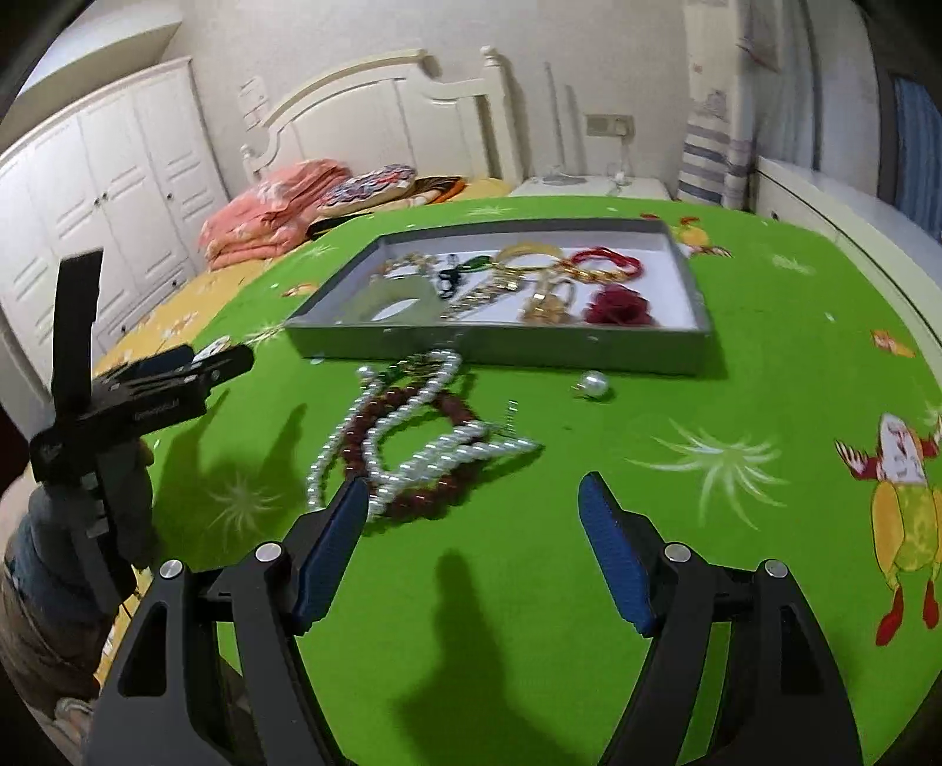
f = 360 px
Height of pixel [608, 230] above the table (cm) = 2.1
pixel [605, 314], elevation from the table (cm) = 1.9
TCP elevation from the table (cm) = 2.8
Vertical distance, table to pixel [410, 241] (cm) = 2.1
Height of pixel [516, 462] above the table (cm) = 0.0
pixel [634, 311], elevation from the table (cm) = 2.0
